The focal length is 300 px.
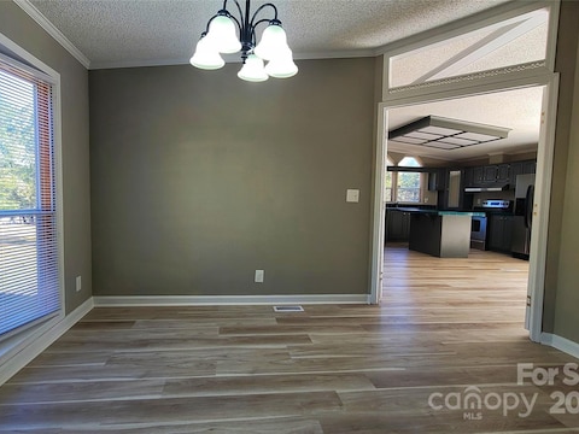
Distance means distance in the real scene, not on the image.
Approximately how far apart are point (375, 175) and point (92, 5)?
2.72 meters

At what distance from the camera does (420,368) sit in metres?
2.10

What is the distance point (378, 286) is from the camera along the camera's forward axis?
3.27 m

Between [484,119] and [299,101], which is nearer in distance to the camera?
[299,101]

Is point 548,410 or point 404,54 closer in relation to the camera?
point 548,410

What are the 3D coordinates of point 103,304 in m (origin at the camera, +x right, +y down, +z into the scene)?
(-1.88, 0.88, 2.85)

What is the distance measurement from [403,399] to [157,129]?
2.88 m

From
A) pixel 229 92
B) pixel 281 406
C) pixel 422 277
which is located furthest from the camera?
pixel 422 277

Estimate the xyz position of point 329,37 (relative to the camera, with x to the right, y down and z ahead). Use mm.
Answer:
(330, -1553, 2684)

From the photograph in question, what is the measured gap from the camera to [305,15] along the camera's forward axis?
2293 mm

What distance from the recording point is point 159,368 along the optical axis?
6.14 feet

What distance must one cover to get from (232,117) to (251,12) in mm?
931

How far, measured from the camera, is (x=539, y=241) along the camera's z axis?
2530mm

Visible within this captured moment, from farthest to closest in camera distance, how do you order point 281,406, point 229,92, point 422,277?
1. point 422,277
2. point 229,92
3. point 281,406

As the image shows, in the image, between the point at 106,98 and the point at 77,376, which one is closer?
the point at 77,376

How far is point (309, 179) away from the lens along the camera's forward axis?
3.10m

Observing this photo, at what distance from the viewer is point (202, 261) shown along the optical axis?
3.01 meters

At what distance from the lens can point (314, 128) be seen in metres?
3.07

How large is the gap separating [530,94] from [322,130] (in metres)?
3.16

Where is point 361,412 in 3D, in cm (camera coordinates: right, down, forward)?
(36, 101, 162)

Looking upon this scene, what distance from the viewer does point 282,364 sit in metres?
2.02

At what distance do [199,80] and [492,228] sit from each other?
22.8 feet

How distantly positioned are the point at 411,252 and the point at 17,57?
673 centimetres
